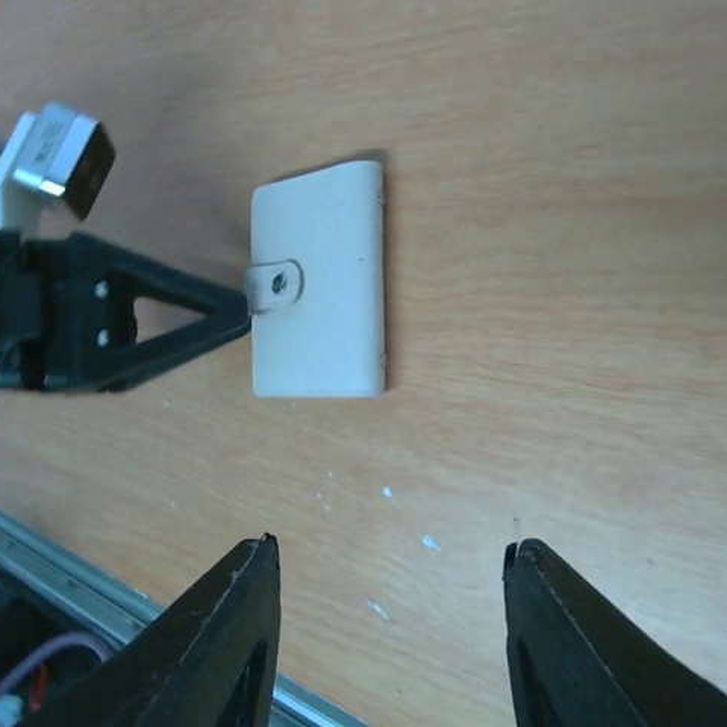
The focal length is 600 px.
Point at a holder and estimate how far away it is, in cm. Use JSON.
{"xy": [320, 279], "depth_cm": 27.2}
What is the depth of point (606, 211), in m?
0.216
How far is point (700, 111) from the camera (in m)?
0.199
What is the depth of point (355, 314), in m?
0.262
